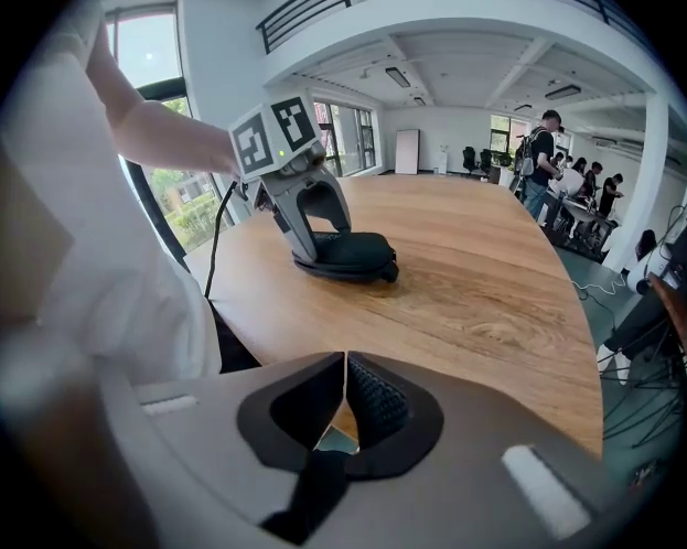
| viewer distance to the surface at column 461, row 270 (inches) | 8.5 |
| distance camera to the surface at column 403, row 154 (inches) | 175.9 |
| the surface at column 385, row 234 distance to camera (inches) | 13.0 |
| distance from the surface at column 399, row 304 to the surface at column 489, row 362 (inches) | 4.5 |
